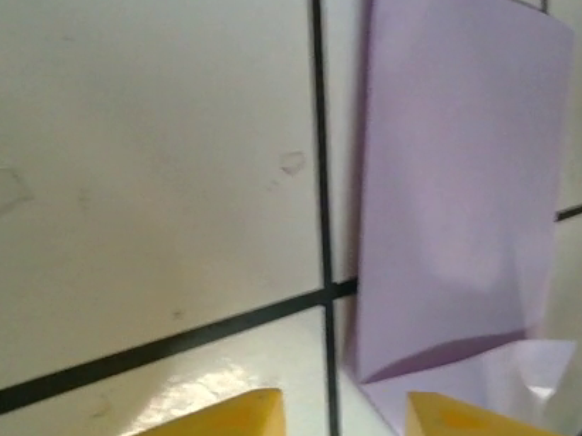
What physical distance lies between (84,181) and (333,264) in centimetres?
5.7

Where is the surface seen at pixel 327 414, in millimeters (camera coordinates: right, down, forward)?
(9, 45, 129)

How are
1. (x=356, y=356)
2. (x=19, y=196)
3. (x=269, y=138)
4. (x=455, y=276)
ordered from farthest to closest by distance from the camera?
(x=455, y=276) > (x=356, y=356) > (x=269, y=138) > (x=19, y=196)

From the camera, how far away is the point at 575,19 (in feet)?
0.62

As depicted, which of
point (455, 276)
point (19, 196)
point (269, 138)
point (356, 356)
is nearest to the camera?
point (19, 196)

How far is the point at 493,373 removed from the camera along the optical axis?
17.7cm

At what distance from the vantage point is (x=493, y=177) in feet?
0.54

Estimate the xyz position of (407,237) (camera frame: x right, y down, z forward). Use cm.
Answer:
(3.0, 0.5, 14.1)

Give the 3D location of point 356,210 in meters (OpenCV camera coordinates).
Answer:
(0.015, -0.002, 0.128)

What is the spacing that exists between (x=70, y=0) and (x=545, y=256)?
0.17m

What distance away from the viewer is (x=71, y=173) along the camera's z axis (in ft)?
0.29

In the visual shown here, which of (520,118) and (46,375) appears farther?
(520,118)

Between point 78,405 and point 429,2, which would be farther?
point 429,2

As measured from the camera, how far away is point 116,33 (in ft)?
0.29

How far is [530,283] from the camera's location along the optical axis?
7.35 inches

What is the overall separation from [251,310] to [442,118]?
73 mm

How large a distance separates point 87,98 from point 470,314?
124 mm

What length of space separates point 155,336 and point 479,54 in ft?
0.38

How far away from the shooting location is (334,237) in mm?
125

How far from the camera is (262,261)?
0.11 meters

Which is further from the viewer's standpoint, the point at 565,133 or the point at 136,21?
the point at 565,133

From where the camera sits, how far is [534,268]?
18.8 centimetres

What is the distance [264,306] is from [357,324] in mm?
29
